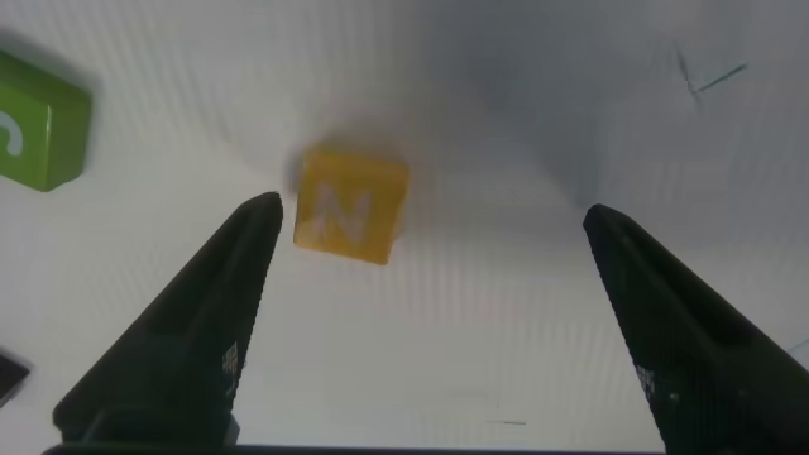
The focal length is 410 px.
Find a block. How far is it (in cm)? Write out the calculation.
Location: (43, 105)
Opposite edges: (45, 72), (45, 190)
Apparent size = 190 - 72 = 118 px
Actual size ~ 3.4 cm
Distance = focal length * actual size / apparent size = 410 * 3.4 / 118 = 11.8 cm
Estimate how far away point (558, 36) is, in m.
0.11
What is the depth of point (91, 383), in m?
0.07
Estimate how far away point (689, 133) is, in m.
0.12
